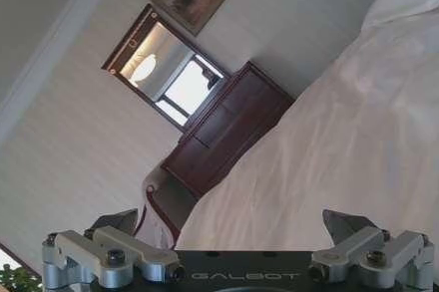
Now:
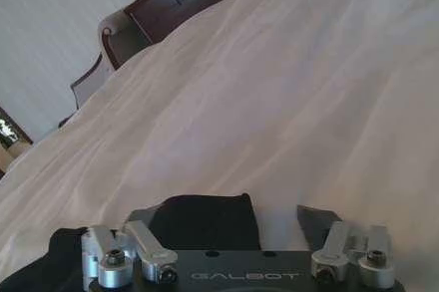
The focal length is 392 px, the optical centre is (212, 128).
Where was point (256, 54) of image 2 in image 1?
[347, 178]
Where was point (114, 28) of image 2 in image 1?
[156, 184]
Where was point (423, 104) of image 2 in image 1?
out of view
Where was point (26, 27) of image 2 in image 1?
[72, 204]
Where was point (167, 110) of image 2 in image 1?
[289, 237]
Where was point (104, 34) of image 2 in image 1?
[148, 192]
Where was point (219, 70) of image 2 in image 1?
[319, 196]
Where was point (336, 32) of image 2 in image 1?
[403, 150]
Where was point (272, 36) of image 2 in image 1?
[351, 163]
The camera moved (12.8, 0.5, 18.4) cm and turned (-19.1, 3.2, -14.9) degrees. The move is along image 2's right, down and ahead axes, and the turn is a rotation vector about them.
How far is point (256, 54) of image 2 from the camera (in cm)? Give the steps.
Match in image 1: (347, 178)
Lens distortion: small
With the camera's turn undone = (347, 178) rotated by (19.1, -3.2, 14.9) degrees = (323, 78)
Parallax in x = 323 − 256 = 67 px
Pixels from centre = 323 − 212 = 111 px
Depth = (focal length × move right − pixels from centre × move ahead) / parallax = (392 × 12.8 − 111 × 18.4) / 67 = (5017.6 − 2042.4) / 67 = 2975.2 / 67 = 44.4 cm
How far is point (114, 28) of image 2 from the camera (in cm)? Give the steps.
Match in image 1: (156, 184)
Lens distortion: small
With the camera's turn undone = (156, 184) rotated by (19.1, -3.2, 14.9) degrees = (137, 34)
Parallax in x = 137 − 114 = 23 px
Pixels from centre = 137 − 212 = -75 px
Depth = (focal length × move right − pixels from centre × move ahead) / parallax = (392 × 12.8 − (-75) × 18.4) / 23 = (5017.6 − (-1380)) / 23 = 6397.6 / 23 = 278.2 cm
